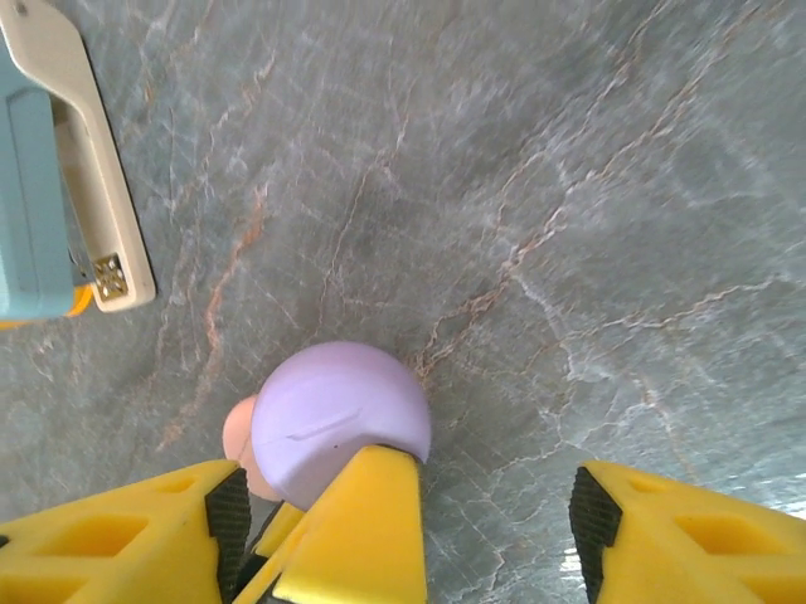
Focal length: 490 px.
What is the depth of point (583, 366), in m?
0.16
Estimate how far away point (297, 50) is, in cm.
19.0
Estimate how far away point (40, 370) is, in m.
0.34
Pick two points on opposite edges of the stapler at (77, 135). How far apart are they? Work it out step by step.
True size ≈ 15.4 cm
Edges: (77, 32), (77, 312)
Size in pixels = 312 - 32 = 280 px
